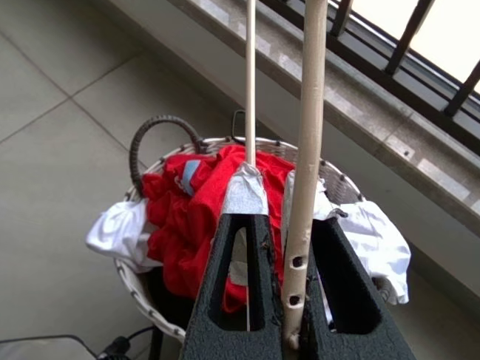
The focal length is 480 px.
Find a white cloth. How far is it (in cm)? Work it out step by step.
Pixel: (117, 239)
Edges: (86, 243), (149, 234)
Span in the image = √((149 - 86)² + (243 - 234)²) = 64 px
Real span ≈ 8.6 cm
Distance = focal length × real span / span in the image = 480 × 8.6 / 64 = 64.5 cm
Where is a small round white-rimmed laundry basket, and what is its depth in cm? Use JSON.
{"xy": [344, 192], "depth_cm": 73.9}
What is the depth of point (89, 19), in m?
1.312
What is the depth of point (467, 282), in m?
0.922
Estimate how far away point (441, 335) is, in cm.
95.8
